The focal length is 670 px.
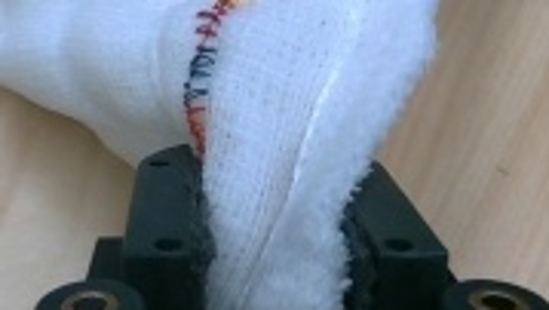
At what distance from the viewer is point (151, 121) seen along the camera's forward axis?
11.3 centimetres

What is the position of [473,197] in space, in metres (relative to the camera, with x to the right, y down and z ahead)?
(0.043, 0.010, 0.151)

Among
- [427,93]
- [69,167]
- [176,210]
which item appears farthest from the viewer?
[427,93]

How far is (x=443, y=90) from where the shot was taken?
16.8 centimetres

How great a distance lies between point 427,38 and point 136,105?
0.049m

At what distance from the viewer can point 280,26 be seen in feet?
0.312

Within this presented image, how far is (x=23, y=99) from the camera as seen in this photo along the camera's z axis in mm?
158

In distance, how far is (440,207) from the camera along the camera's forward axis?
0.487 feet

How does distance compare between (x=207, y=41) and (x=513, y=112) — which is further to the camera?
(x=513, y=112)

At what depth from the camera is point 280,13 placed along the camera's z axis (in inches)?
3.77

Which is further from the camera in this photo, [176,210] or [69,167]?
[69,167]

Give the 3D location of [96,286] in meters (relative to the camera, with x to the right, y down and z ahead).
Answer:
(-0.021, 0.015, 0.075)

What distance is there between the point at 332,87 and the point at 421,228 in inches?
0.87

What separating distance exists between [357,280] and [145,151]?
0.057 meters

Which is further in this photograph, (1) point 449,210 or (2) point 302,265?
(1) point 449,210

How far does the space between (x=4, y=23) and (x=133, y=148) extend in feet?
0.145

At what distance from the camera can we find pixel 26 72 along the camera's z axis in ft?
0.469

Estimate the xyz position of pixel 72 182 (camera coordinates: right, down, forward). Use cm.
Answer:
(-4.5, 0.6, 14.5)

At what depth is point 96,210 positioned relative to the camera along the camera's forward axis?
0.141 meters

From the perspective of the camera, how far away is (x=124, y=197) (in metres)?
0.144

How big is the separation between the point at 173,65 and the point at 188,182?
19 millimetres

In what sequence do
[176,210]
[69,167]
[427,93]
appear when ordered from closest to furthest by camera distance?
[176,210] < [69,167] < [427,93]

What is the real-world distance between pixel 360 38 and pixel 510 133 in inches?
3.20
